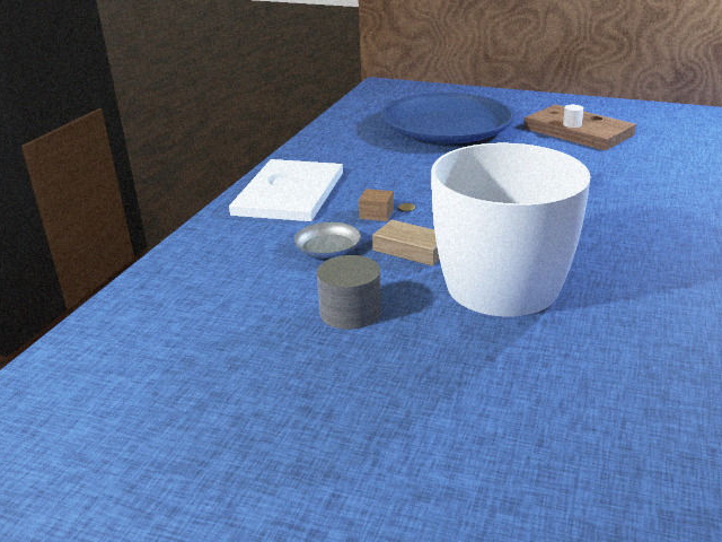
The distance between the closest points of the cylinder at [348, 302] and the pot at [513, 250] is 5 cm.
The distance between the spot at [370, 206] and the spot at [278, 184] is 13 cm.
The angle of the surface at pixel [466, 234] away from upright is 4 degrees.
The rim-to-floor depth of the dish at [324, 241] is 1 cm.
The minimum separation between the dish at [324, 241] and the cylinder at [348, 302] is 6 cm.
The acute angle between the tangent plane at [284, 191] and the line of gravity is 83 degrees.
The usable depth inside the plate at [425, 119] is 2 cm.
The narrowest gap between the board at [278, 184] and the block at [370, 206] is 5 cm.
